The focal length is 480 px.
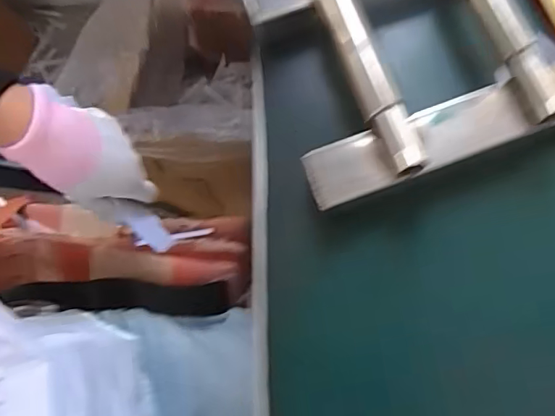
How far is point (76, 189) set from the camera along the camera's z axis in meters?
0.437

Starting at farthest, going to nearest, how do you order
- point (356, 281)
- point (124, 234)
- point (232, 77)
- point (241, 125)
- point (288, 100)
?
point (232, 77) > point (241, 125) > point (124, 234) > point (288, 100) > point (356, 281)

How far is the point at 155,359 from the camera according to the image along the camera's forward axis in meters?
0.468

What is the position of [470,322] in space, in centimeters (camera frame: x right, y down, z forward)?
(12.5, 7.4, 29.2)

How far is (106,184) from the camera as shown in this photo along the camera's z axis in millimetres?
440

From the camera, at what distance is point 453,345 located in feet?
0.966

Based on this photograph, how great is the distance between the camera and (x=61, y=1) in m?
1.276

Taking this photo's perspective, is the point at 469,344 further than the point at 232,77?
No

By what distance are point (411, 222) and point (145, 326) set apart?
0.295 m

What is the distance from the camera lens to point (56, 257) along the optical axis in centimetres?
54.1

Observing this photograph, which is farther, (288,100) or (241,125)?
(241,125)

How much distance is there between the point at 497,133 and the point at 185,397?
35.5 centimetres

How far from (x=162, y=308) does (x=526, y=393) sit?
1.128 feet

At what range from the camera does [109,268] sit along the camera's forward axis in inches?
20.74

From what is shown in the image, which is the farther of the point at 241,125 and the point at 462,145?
the point at 241,125

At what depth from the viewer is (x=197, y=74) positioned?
41.44 inches

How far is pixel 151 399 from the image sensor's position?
0.445 m

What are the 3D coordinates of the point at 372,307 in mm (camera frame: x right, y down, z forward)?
(65, 67, 313)

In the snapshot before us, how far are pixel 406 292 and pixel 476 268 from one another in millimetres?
48

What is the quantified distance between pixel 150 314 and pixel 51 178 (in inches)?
6.22

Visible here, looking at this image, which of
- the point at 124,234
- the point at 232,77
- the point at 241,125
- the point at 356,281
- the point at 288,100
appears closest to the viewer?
the point at 356,281

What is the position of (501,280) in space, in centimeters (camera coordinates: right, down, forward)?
(14.3, 4.6, 28.7)

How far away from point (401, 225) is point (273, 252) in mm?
86
